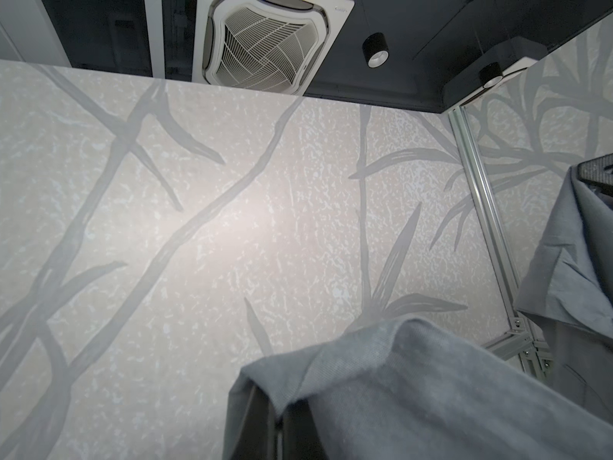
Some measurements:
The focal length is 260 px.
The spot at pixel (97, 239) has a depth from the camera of 319 millimeters.
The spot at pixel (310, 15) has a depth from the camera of 1644 millimeters.
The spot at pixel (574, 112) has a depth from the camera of 578 millimeters.
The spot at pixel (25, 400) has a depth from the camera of 258 millimeters.
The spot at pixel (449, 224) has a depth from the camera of 664 millimeters.
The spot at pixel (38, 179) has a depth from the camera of 300 millimeters.
